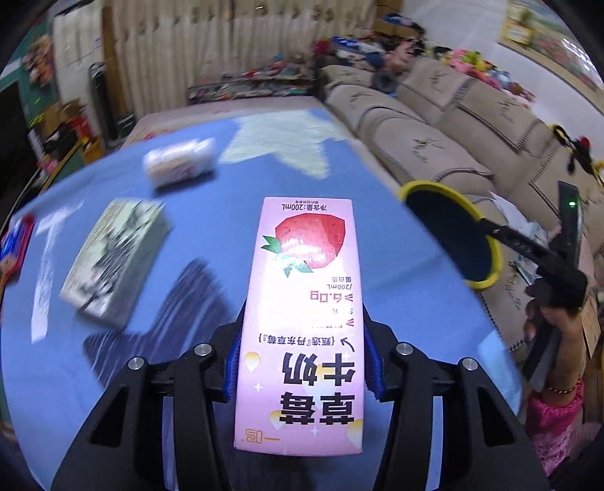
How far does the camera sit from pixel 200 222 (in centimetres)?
21.9

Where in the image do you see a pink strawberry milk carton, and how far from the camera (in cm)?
(305,302), 9.1 cm

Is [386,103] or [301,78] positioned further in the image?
[301,78]

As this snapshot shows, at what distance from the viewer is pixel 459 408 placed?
45 mm

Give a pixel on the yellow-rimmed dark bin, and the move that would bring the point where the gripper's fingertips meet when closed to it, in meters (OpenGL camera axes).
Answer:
(452, 242), offset (0.342, 0.050, -0.310)

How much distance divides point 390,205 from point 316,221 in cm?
18.8

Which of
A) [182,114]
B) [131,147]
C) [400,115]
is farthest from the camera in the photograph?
[182,114]

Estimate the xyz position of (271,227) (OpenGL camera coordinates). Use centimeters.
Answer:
(-1.4, 1.1, -11.1)

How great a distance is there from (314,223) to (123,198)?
0.261m

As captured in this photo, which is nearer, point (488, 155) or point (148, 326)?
point (148, 326)

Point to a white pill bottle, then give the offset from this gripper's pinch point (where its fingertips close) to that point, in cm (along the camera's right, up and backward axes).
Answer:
[179, 166], offset (-13.6, 12.9, -9.6)

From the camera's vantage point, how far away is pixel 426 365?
63 mm

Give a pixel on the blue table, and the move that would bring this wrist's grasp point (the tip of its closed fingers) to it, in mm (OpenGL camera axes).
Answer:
(188,234), offset (-109, 49, -78)

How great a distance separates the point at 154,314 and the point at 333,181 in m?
0.243

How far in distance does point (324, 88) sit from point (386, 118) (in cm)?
89.7

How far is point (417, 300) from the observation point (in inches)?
7.65

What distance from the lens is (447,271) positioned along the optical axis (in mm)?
218

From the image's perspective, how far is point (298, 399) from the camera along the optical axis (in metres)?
0.070

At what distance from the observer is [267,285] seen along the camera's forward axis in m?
0.095

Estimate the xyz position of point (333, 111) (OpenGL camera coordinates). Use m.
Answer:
(0.285, 1.167, -1.713)

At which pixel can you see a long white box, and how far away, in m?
[113,260], 0.142 m

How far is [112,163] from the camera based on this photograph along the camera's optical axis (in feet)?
0.804
